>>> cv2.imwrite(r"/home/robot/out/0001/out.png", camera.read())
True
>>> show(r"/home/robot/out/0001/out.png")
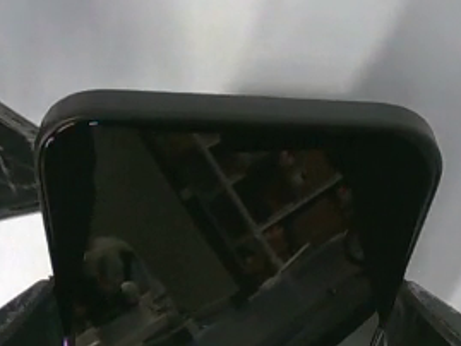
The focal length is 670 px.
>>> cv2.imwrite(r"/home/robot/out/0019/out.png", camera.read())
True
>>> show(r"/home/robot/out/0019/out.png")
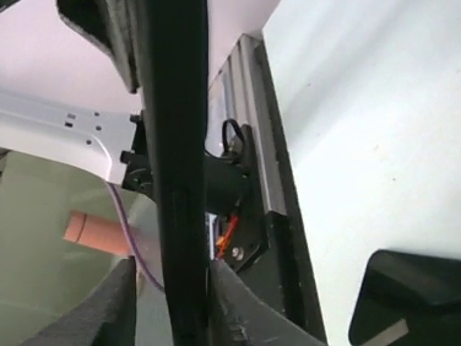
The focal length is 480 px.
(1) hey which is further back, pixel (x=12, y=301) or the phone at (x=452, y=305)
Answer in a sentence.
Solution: Of pixel (x=12, y=301) and the phone at (x=452, y=305), the more remote from the camera is pixel (x=12, y=301).
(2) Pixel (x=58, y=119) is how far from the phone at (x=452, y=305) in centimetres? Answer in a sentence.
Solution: The actual distance between the phone at (x=452, y=305) and pixel (x=58, y=119) is close to 38.0 cm.
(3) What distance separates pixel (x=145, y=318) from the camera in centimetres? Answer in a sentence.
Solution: Pixel (x=145, y=318) has a depth from the camera of 73.3 cm.
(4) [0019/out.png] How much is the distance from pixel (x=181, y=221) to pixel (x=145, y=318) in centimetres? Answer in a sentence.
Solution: Going straight from pixel (x=181, y=221) to pixel (x=145, y=318) covers 66.9 cm.
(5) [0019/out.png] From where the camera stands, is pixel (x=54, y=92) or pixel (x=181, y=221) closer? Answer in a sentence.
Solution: Pixel (x=54, y=92) and pixel (x=181, y=221) differ in depth, and the closer of them is pixel (x=181, y=221).
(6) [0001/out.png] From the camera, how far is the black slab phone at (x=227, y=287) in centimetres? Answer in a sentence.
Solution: The scene depth at the black slab phone at (x=227, y=287) is 14.1 cm.
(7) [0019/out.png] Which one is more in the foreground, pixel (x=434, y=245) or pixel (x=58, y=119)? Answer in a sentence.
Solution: When pixel (x=434, y=245) and pixel (x=58, y=119) are compared by distance to the camera, the closer is pixel (x=434, y=245).
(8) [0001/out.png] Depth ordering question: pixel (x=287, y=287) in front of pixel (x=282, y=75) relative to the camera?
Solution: yes
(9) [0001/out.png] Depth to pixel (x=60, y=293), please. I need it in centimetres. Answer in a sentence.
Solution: Pixel (x=60, y=293) sits 13.7 cm from the camera.
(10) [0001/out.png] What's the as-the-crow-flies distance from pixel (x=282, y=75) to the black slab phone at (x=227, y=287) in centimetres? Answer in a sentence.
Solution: The 3D distance between pixel (x=282, y=75) and the black slab phone at (x=227, y=287) comes to 11.6 cm.
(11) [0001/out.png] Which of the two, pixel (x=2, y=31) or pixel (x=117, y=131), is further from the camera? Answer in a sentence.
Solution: Checking pixel (x=2, y=31) against pixel (x=117, y=131), the farther from the camera turns out to be pixel (x=2, y=31).
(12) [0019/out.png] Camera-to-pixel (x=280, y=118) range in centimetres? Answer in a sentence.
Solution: Judging by eye, pixel (x=280, y=118) is 57.1 cm from the camera.
